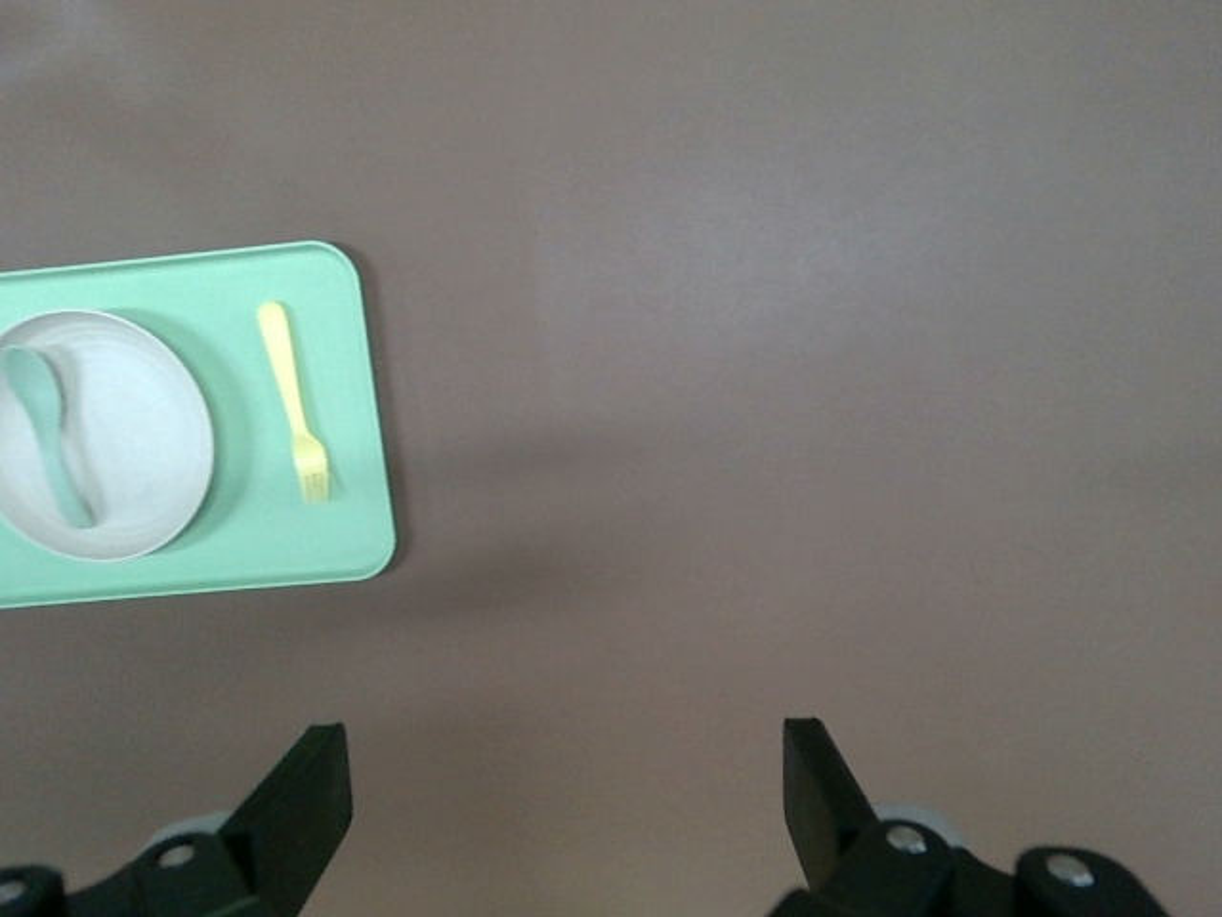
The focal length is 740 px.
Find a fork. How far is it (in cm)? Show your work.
Position in the image: (291, 402)
Endpoints: (270, 300), (320, 500)
Span in pixels = sqrt((320 - 270)**2 + (500 - 300)**2) = 206 px
Actual span ~ 15.9 cm
Distance from the camera = focal length * actual span / span in pixels = 740 * 15.9 / 206 = 57.1 cm
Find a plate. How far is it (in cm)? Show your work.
Position in the image: (144, 430)
Endpoints: (106, 314), (106, 560)
Span in pixels = 560 - 314 = 246 px
Actual span ~ 19.7 cm
Distance from the camera = focal length * actual span / span in pixels = 740 * 19.7 / 246 = 59.3 cm
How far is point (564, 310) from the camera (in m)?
0.562
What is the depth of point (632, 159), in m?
0.543
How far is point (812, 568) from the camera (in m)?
0.585
